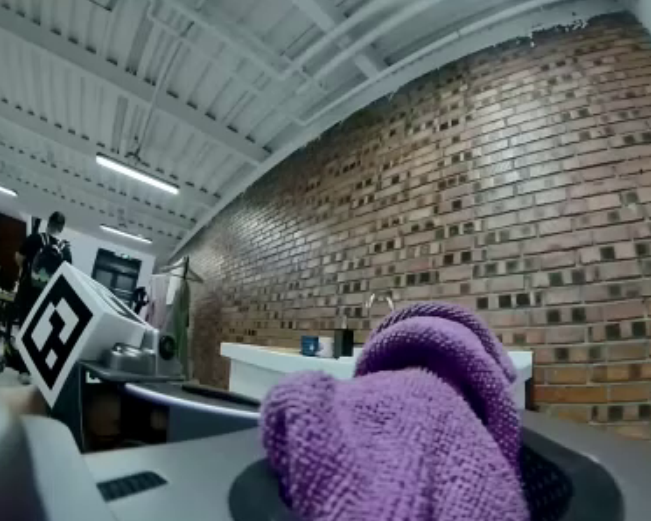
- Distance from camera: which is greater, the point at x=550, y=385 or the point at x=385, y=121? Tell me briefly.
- Looks like the point at x=385, y=121.
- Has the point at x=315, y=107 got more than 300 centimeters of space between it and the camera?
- nope
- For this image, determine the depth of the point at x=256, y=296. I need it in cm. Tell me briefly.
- Close to 212 centimeters.
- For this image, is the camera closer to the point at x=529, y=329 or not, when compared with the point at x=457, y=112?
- yep
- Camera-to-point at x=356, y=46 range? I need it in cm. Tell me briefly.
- 149 centimeters or so.
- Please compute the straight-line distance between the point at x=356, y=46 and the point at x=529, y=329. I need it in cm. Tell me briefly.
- Looks like 189 centimeters.
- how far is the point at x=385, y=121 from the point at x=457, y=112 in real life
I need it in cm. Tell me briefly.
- Around 51 centimeters.
